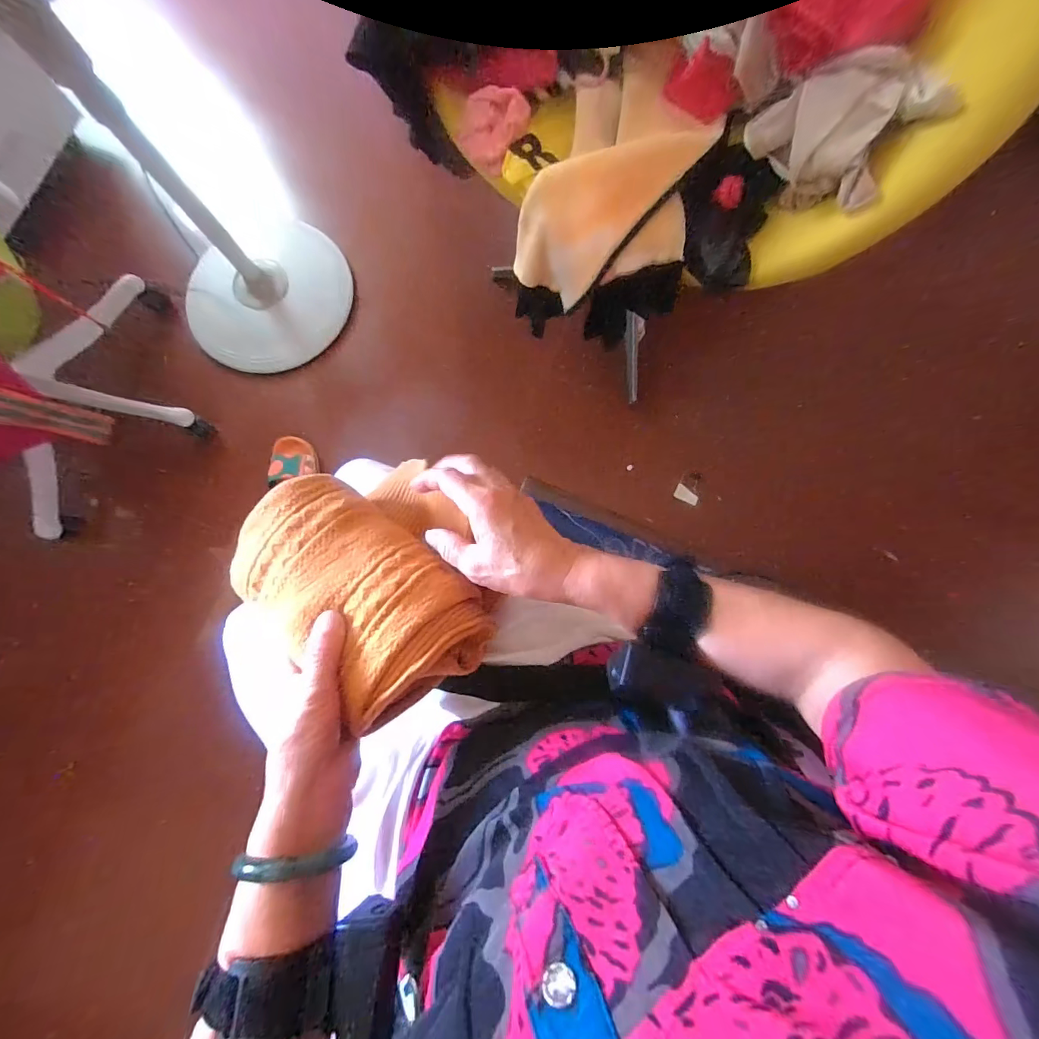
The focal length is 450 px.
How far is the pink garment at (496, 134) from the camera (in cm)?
56.6
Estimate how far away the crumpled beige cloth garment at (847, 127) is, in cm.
47.7
